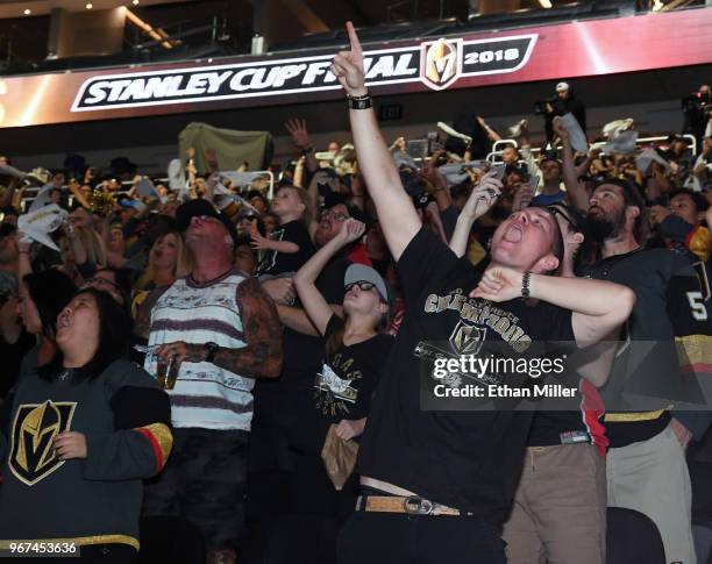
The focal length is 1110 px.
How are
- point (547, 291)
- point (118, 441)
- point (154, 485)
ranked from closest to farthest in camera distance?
point (547, 291) < point (118, 441) < point (154, 485)

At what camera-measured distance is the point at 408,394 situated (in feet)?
10.8

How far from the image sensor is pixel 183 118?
63.1ft

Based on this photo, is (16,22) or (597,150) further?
(16,22)

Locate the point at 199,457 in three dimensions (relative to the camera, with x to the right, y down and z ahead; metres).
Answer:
(-0.71, 0.80, 5.03)

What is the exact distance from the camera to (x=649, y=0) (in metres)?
16.1

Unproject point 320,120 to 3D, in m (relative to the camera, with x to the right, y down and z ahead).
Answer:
(-0.62, -2.82, 19.28)

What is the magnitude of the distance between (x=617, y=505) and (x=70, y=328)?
2410 millimetres

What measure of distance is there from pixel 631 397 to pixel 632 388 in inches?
1.4

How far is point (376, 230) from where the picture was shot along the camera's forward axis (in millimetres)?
7594

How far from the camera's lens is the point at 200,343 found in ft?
17.1

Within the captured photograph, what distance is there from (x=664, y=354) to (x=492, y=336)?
5.88ft

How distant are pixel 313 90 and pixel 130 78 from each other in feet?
11.8

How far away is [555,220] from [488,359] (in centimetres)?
67

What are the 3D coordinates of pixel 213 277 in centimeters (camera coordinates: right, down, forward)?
(-71, -2, 554)

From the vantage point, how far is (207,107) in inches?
726

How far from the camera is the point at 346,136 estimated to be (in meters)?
19.6

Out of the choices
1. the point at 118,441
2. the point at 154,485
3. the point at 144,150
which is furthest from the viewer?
the point at 144,150

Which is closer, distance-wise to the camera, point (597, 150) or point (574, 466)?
point (574, 466)

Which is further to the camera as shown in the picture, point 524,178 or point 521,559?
point 524,178

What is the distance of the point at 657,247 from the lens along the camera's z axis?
562cm

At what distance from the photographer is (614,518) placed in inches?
170

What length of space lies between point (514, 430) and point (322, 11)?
21.1 m
